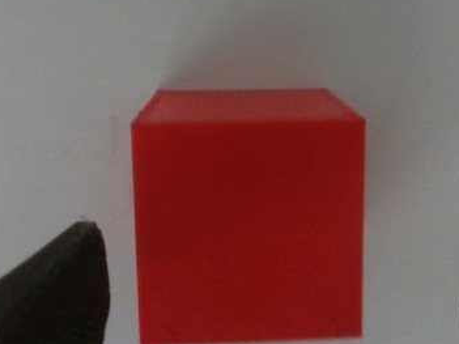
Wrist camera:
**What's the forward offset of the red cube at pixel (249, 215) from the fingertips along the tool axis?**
0.6cm.

